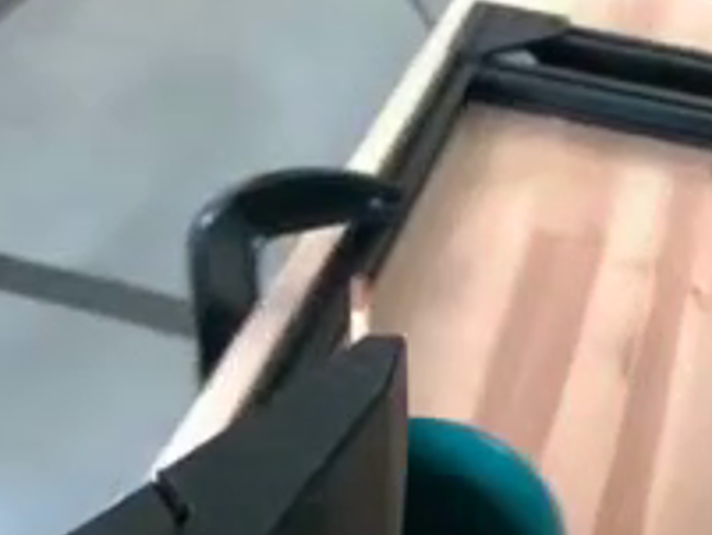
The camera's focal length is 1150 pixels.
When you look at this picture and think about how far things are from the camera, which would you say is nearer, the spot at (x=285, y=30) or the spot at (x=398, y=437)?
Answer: The spot at (x=398, y=437).
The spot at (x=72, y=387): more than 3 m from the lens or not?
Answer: No.
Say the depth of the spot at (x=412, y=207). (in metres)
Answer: 0.583 m.
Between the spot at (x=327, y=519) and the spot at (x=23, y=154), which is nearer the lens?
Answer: The spot at (x=327, y=519).
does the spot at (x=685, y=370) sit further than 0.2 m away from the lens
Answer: Yes.
